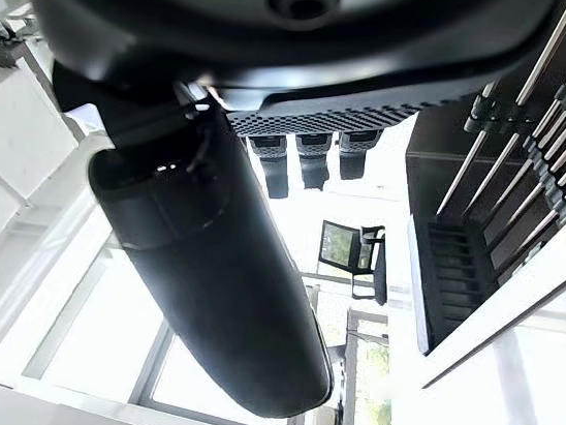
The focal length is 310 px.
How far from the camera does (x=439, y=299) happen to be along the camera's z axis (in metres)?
0.38

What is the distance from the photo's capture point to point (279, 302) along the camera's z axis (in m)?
0.07

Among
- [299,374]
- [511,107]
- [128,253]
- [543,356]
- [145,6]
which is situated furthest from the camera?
[511,107]

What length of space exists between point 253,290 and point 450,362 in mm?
284

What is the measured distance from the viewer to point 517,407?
0.606 ft

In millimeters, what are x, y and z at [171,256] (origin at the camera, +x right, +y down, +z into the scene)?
(-23, 9, 63)

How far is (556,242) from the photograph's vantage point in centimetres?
16.8

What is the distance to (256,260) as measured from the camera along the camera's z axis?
0.07 metres

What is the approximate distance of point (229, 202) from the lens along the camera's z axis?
62 mm

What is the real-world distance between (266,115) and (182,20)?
0.086 feet

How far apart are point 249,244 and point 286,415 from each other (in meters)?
0.06

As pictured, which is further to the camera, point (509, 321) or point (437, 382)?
point (437, 382)

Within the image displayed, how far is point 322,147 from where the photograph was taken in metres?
0.15

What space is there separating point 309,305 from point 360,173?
0.11 metres

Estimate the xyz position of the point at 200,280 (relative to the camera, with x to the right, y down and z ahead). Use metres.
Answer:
(-0.018, 0.014, 0.066)

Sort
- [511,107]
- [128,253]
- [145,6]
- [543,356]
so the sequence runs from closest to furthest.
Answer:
1. [145,6]
2. [128,253]
3. [543,356]
4. [511,107]

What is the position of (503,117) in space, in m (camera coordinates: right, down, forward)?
(0.211, -0.092, 0.312)

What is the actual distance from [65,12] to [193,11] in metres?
0.02

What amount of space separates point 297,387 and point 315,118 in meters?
0.07

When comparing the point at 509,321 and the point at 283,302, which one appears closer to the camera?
the point at 283,302

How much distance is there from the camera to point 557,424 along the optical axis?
15.2cm

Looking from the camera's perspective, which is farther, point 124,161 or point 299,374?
point 299,374

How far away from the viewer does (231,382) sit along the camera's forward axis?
8.2cm
